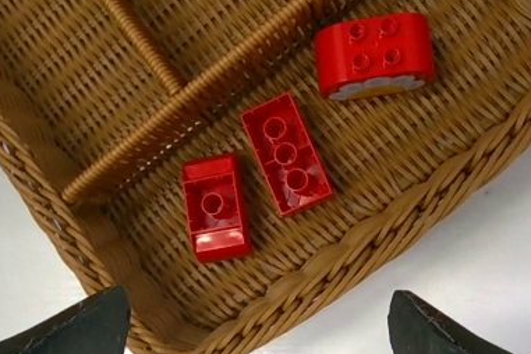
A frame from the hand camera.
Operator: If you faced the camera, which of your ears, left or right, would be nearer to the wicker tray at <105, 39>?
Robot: Right
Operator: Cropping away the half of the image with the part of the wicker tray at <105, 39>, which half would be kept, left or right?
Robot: Right
